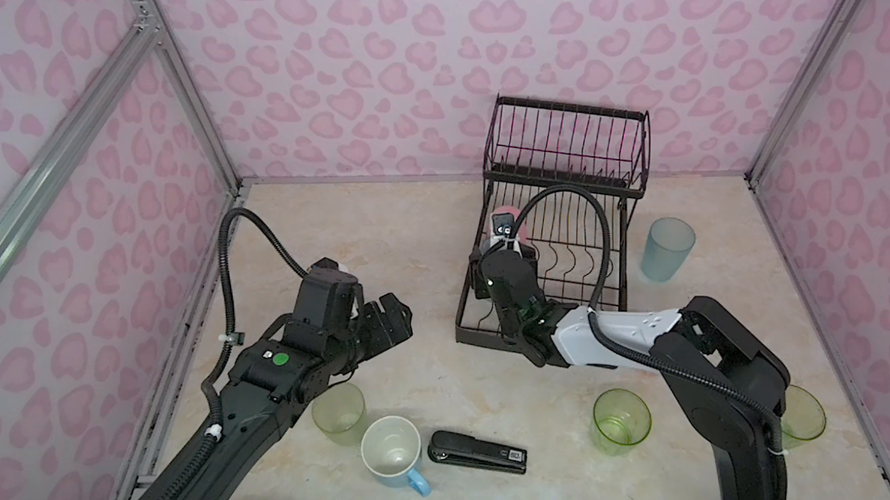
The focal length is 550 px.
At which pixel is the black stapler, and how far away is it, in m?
(458, 449), 0.807 m
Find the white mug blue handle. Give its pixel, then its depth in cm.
(391, 447), 84.9 cm
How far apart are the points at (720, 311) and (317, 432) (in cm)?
56.7
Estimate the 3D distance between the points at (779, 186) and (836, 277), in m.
0.258
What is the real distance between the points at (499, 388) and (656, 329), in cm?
41.0
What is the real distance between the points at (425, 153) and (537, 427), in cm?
62.2
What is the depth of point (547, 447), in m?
0.856
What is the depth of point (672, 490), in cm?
82.4
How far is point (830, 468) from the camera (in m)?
0.841
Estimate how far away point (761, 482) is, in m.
0.572
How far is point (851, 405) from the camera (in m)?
0.946
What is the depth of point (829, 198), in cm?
104.1
